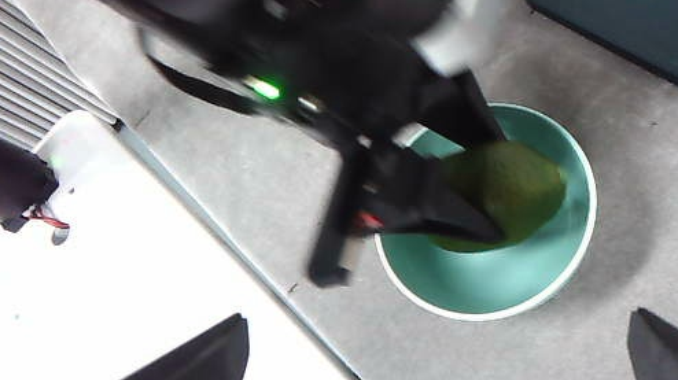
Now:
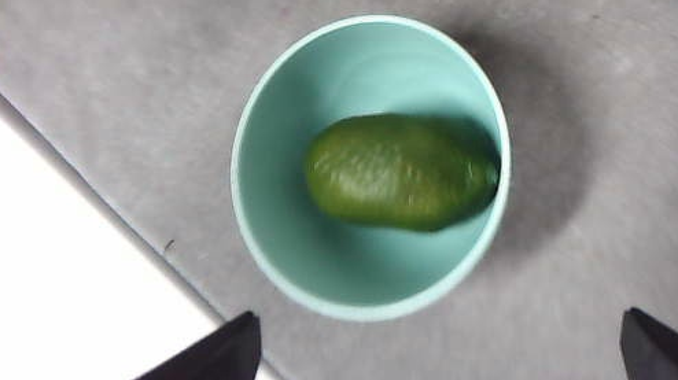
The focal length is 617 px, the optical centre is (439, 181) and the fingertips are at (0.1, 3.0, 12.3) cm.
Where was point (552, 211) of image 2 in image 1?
[620, 267]
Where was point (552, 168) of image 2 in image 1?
[619, 233]
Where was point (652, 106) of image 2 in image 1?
out of view
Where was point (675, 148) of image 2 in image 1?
out of view
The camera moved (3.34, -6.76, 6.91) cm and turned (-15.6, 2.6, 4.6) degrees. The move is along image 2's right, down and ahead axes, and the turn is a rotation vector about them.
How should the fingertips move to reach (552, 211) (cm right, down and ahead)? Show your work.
Same point in image 1: (620, 267)
Lens distortion: small
Without the rotation = (620, 267) rotated by (15.6, -2.6, -4.6) degrees = (590, 84)
Parallax in y = 84 - 211 = -127 px
Pixels from centre = 84 - 181 = -97 px
Depth = (focal length × move down - pixels from centre × move ahead) / parallax = (617 × (-6.76) - (-97) × 6.91) / (-127) = (-4170.92 - (-670.27)) / (-127) = -3500.65 / (-127) = 27.6 cm
Right of the camera = (x - centre x) × depth / focal length = (552 - 439) × 27.6 / 617 = 5.1 cm
Down from the camera = (y - centre y) × depth / focal length = (211 - 181) × 27.6 / 617 = 1.3 cm
Offset = (right, down, depth) - fingertips = (5.1, 1.3, 27.6) - (0.1, 3.0, 12.3) = (5.0, -1.7, 15.3) cm
If I closed now, would that point be between the fingertips? no
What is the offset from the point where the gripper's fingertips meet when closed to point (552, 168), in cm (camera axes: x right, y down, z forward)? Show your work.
Same point in image 1: (619, 233)
Lens distortion: small
Without the rotation = (619, 233) rotated by (15.6, -2.6, -4.6) degrees = (588, 50)
Parallax in y = 50 - 168 = -118 px
Pixels from centre = 50 - 181 = -131 px
Depth = (focal length × move down - pixels from centre × move ahead) / parallax = (617 × (-6.76) - (-131) × 6.91) / (-118) = (-4170.92 - (-905.21)) / (-118) = -3265.71 / (-118) = 27.7 cm
Right of the camera = (x - centre x) × depth / focal length = (552 - 439) × 27.7 / 617 = 5.1 cm
Down from the camera = (y - centre y) × depth / focal length = (168 - 181) × 27.7 / 617 = -0.6 cm
Offset = (right, down, depth) - fingertips = (5.1, -0.6, 27.7) - (0.1, 3.0, 12.3) = (5.0, -3.6, 15.4) cm
If I closed now, would that point be between the fingertips? no
